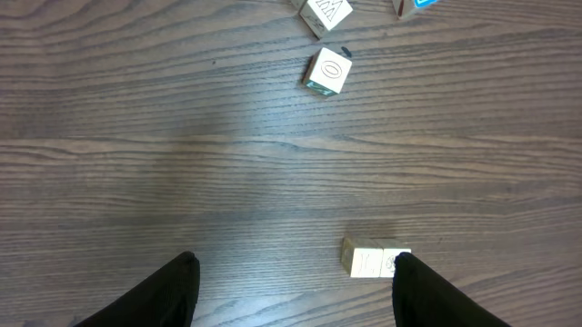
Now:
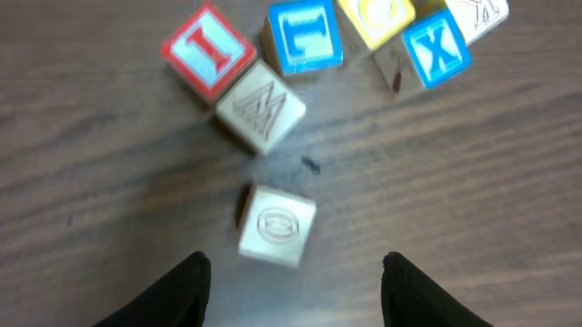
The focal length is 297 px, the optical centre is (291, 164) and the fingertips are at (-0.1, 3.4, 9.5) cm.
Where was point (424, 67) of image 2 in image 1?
out of view
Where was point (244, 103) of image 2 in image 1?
[322, 0]
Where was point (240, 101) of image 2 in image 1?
out of view
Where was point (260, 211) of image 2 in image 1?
[323, 61]
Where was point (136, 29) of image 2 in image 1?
out of view
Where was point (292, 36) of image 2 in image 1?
out of view
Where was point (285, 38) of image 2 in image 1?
out of view
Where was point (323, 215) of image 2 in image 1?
[350, 83]
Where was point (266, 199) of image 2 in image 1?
[326, 55]
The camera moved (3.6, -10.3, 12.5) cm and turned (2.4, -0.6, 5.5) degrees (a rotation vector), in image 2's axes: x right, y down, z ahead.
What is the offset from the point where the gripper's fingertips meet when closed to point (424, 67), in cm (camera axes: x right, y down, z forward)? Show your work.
In image 1: out of view, so can't triangulate
Depth by eye: about 14.4 cm
Right of the camera = (x - centre x) * depth / focal length = (424 - 291) * 14.4 / 297 = 6.4 cm
Down from the camera = (y - centre y) * depth / focal length = (67 - 164) * 14.4 / 297 = -4.7 cm
Offset = (right, down, depth) - fingertips = (6.4, -4.7, 14.4) - (-0.1, 3.4, 9.5) = (6.5, -8.1, 4.9) cm
Would the fingertips close on that exact spot? no
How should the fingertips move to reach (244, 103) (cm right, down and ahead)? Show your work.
In image 1: (322, 0)
Lens distortion: small
Corrected for the turn = (322, 0) rotated by (-2.4, 0.6, -5.5) degrees = (309, 13)
Disparity in y = 13 - 103 = -90 px
Pixels from centre = 13 - 164 = -151 px
Depth = (focal length * move down - pixels from centre * move ahead) / disparity = (297 * (-10.3) - (-151) * 12.5) / (-90) = (-3059.1 - (-1887.5)) / (-90) = -1171.6 / (-90) = 13.0 cm
Right of the camera = (x - centre x) * depth / focal length = (244 - 291) * 13.0 / 297 = -2.1 cm
Down from the camera = (y - centre y) * depth / focal length = (103 - 164) * 13.0 / 297 = -2.7 cm
Offset = (right, down, depth) - fingertips = (-2.1, -2.7, 13.0) - (-0.1, 3.4, 9.5) = (-2.0, -6.1, 3.5) cm
Would the fingertips close on that exact spot? no
